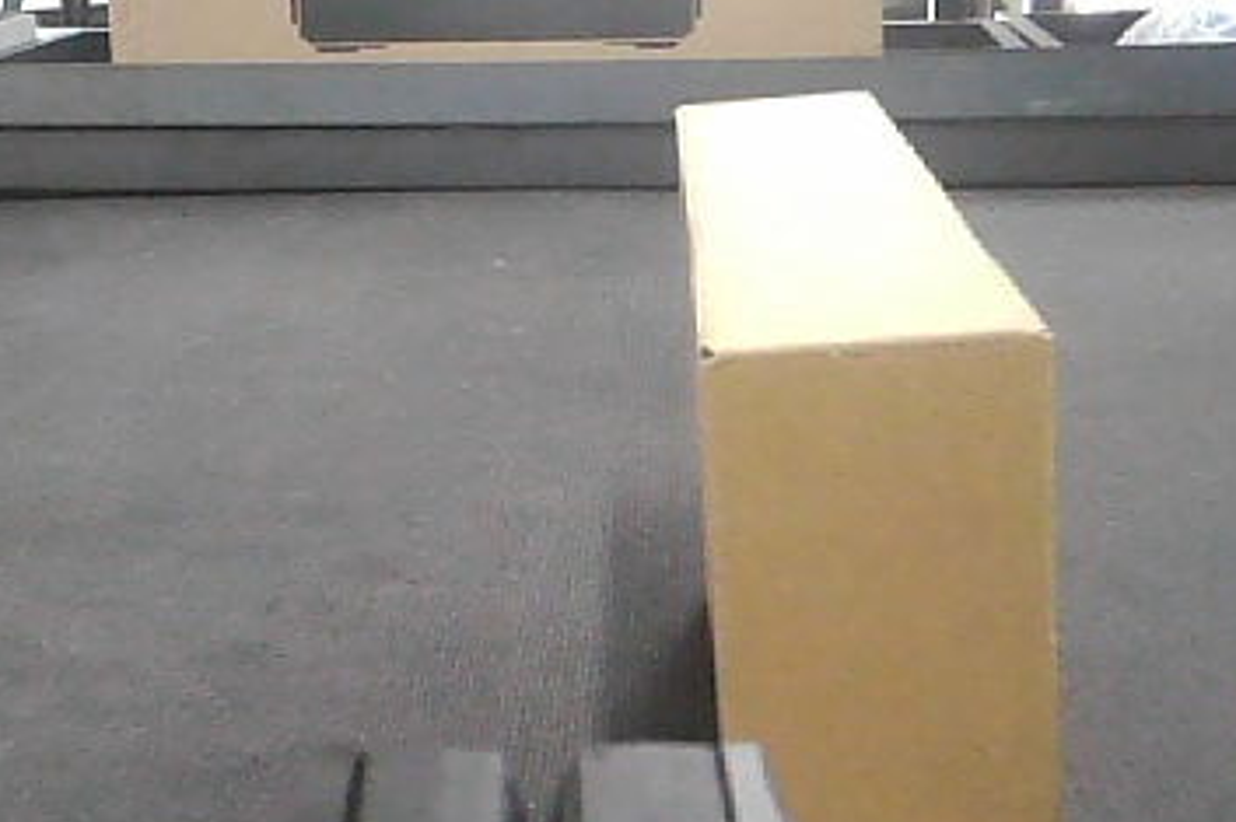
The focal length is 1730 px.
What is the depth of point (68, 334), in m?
0.81
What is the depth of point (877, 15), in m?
1.03
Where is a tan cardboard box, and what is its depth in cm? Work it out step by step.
Position in the image: (877, 365)
Opposite edges: (715, 628), (1050, 605)
Apparent span = √((1050 - 715)² + (628 - 605)²) = 336 px
True span ≈ 5.3 cm
Depth = focal length · true span / apparent span = 1730 · 5.3 / 336 = 27.3 cm
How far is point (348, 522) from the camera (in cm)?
58.2
